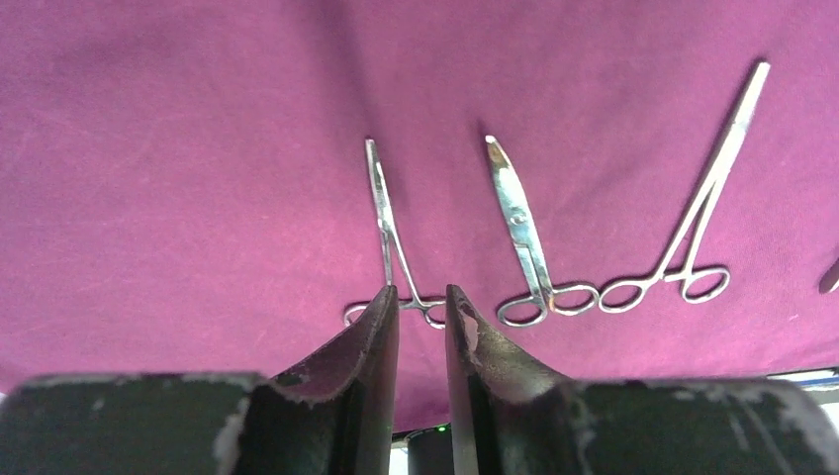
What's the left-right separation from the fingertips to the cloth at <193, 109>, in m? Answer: 0.07 left
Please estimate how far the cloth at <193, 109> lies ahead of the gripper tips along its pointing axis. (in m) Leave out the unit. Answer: 0.04
